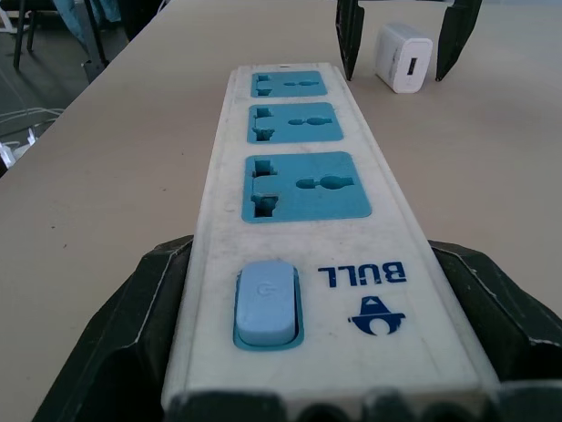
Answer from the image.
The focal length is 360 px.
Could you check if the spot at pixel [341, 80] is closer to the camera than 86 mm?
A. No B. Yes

A

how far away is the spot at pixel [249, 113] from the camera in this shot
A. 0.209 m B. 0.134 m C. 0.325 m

B

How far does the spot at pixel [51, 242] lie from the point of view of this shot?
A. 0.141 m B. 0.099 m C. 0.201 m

A

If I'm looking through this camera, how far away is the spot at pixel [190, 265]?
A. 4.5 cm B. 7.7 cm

B

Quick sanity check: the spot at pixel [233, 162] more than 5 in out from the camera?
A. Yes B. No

B

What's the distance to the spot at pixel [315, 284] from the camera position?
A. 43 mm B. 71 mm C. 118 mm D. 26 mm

B

